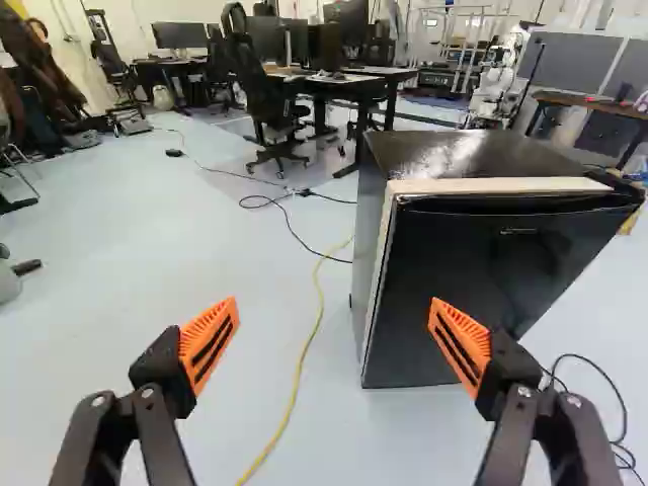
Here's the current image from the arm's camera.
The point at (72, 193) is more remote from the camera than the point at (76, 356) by 1132 millimeters.
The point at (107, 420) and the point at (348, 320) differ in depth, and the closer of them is the point at (107, 420).
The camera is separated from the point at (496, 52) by 2276 millimeters.
